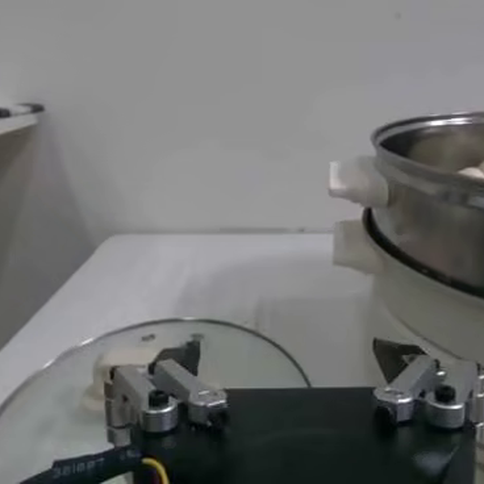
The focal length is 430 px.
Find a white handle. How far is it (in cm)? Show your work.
Location: (357, 180)
Endpoints: (329, 182), (386, 182)
Apparent span = 386 - 329 = 57 px
True span: about 4.4 cm
Depth = focal length * true span / apparent span = 430 * 4.4 / 57 = 33.2 cm
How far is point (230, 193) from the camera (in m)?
0.718
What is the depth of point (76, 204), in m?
0.742
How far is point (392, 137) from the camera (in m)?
0.396
